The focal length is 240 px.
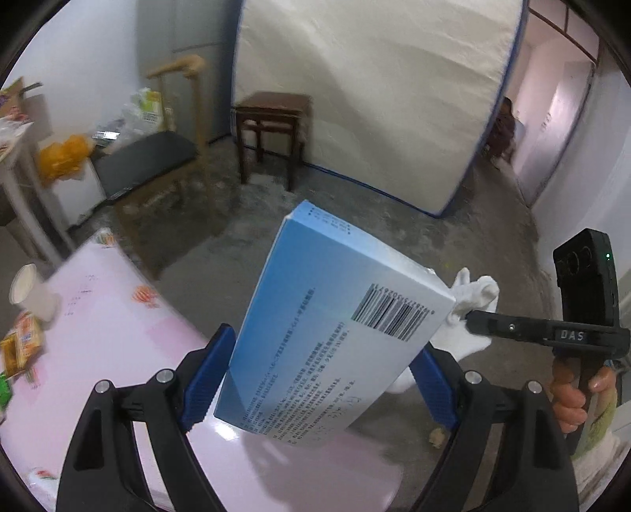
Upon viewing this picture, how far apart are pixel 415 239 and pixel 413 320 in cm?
110.9

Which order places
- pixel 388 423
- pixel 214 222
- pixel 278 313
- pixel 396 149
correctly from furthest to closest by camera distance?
pixel 396 149 → pixel 214 222 → pixel 388 423 → pixel 278 313

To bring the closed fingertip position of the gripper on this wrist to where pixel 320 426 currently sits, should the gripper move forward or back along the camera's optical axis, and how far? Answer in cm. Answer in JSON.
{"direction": "back", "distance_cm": 2.6}

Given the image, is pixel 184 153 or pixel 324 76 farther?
pixel 324 76

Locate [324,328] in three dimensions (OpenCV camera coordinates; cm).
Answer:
(0.3, 2.2, 8.2)

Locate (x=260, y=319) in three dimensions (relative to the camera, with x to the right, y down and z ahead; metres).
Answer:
(-0.019, 0.019, 0.082)

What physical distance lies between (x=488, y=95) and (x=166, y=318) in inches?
51.60

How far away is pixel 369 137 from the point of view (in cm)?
106.7

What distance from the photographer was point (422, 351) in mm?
89

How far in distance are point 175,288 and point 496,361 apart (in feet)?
4.276

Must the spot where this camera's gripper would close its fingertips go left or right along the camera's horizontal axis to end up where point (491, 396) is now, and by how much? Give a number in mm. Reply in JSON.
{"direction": "right", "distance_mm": 58}

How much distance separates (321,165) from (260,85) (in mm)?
611

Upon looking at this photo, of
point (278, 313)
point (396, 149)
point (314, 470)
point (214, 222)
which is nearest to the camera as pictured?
point (278, 313)

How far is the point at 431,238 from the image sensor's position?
43.84 inches

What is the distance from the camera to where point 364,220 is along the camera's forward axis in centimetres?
111.5

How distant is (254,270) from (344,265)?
2.736 feet

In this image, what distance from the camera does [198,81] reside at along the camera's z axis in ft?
1.515

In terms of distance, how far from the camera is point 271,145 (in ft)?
4.279

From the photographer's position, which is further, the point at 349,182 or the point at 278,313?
the point at 349,182

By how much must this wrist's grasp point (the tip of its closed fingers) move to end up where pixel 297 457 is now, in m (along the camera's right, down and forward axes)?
(-0.017, 0.155, 0.054)

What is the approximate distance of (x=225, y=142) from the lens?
147.0cm

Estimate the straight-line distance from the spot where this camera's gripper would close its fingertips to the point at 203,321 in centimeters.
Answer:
71.7

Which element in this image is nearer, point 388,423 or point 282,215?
point 388,423

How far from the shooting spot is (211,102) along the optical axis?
120.6 cm

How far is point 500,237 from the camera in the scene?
4.106 feet

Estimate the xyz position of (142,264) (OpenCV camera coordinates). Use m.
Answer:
(-0.697, -0.002, 0.802)

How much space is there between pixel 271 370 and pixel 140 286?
316 millimetres
